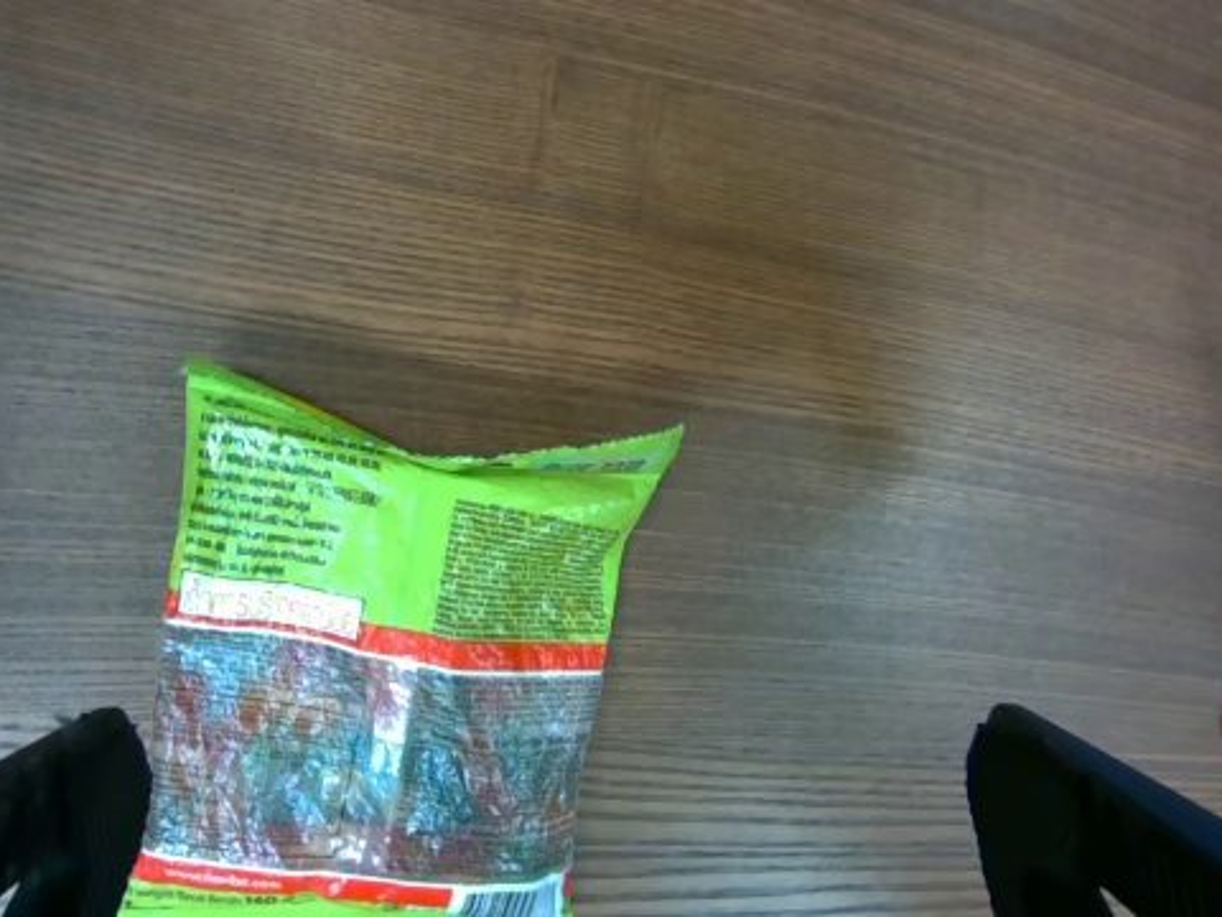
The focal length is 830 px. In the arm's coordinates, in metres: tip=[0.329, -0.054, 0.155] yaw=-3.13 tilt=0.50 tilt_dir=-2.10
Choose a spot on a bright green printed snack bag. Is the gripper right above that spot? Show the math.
Bright green printed snack bag: at (393, 576)
Going straight down, the gripper lands at: (423, 563)
Gap right in the picture ≈ -0.008 m
Gap up in the picture ≈ -0.004 m
Picture right, in the arm's axes = (cos(yaw), sin(yaw)) = (cos(-3.13), sin(-3.13)) = (-1.000, -0.012)
Picture up, in the arm's axes = (-sin(yaw), cos(yaw)) = (0.012, -1.000)
Move = gap right × picture right + gap up × picture up = -0.008 × (-1.000, -0.012) + (-0.004) × (0.012, -1.000) = (0.008, 0.004) m
Target = tip + move = (0.329, -0.054) + (0.008, 0.004) = (0.337, -0.050) m
Length of the move = √(0.008² + 0.004²) = 0.009 m
Lined up (within 0.02 m)? 0.009 < 0.02, so yes
